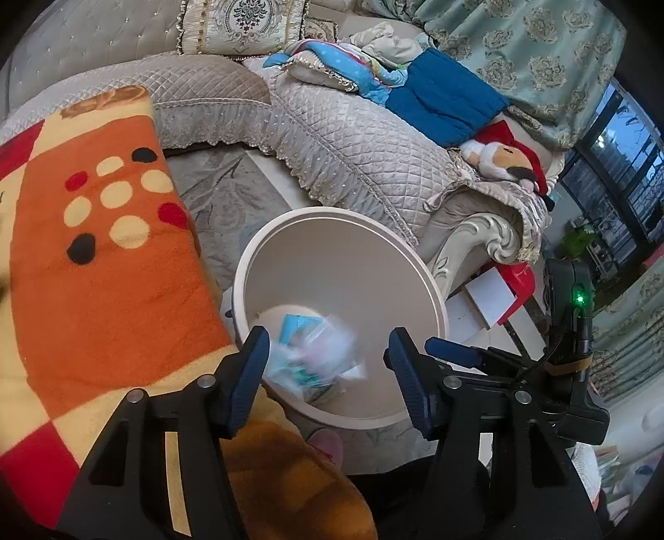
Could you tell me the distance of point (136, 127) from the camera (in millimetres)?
205

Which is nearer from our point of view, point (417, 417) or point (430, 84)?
point (417, 417)

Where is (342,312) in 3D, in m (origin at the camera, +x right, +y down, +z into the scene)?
(0.027, 0.079, 0.483)

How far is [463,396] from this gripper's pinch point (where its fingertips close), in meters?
0.077

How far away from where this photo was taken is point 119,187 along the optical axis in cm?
15.5

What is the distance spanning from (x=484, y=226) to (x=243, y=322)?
0.515 m

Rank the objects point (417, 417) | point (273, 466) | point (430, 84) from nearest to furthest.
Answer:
point (417, 417), point (273, 466), point (430, 84)

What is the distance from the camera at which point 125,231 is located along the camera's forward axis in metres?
0.140

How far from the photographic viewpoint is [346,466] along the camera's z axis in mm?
478

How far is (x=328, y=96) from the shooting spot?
0.734 meters

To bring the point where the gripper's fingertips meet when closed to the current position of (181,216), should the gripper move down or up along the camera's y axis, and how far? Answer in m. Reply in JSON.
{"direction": "up", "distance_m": 0.077}

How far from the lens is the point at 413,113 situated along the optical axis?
795mm

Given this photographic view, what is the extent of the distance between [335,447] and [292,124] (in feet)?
3.369

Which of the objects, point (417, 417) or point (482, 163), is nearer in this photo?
point (417, 417)

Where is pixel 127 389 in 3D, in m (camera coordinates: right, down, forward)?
(-0.105, 0.062, 0.092)

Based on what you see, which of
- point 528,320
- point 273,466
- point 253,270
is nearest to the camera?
point 273,466

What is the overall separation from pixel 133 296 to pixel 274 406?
0.349 ft

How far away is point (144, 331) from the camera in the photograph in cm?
11.4

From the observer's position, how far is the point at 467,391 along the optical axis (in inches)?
2.74

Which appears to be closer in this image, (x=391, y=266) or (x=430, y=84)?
(x=391, y=266)

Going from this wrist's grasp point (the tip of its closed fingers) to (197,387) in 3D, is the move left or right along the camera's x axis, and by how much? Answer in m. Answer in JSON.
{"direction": "left", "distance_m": 0.044}

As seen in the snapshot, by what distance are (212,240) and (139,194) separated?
24.12 inches

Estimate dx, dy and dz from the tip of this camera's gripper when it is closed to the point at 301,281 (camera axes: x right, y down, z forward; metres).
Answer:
(-0.046, -0.017, 0.309)

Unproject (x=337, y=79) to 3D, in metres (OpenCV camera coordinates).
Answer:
(0.030, -0.669, 0.711)

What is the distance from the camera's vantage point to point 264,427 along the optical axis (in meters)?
0.113

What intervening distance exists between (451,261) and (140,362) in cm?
62.7

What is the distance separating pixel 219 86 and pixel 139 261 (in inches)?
37.09
